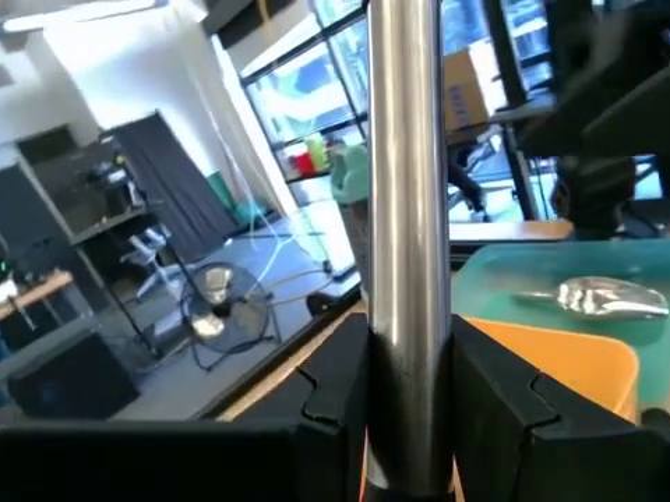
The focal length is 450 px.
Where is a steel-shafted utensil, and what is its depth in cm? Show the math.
Location: (408, 209)
Endpoints: (371, 250), (448, 250)
Span in pixels = 448 − 371 = 77 px
True span ≈ 1.5 cm
Depth = focal length × true span / span in pixels = 450 × 1.5 / 77 = 8.8 cm
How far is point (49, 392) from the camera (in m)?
2.469
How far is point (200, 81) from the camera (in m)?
4.411
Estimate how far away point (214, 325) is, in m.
2.653
